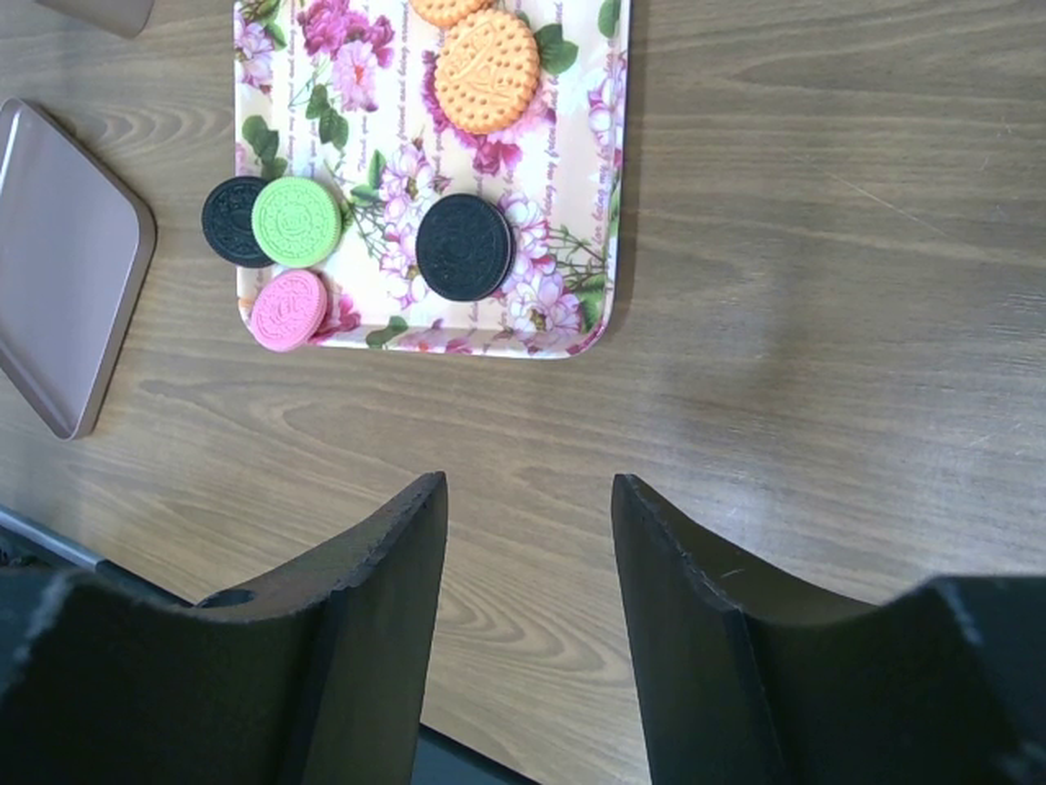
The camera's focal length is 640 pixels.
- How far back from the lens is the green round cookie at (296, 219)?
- The camera sees the green round cookie at (296, 219) at a depth of 31.5 cm.
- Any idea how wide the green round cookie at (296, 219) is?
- To grasp the green round cookie at (296, 219), the gripper must open about 4.5 cm.
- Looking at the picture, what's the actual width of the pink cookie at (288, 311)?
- In reality, the pink cookie at (288, 311) is 4.4 cm wide.
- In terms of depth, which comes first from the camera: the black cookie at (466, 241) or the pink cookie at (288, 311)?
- Of the black cookie at (466, 241) and the pink cookie at (288, 311), the camera is closer to the black cookie.
